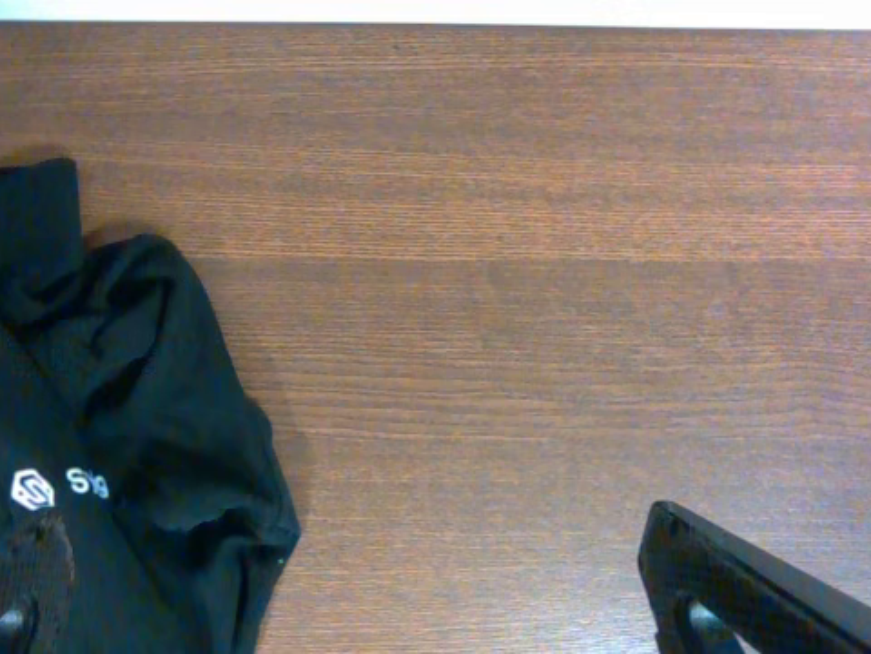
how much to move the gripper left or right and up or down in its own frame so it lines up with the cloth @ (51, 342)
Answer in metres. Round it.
You'd move 0.15 metres left and 0.06 metres down.
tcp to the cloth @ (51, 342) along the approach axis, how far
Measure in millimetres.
About 182 millimetres, forward only.
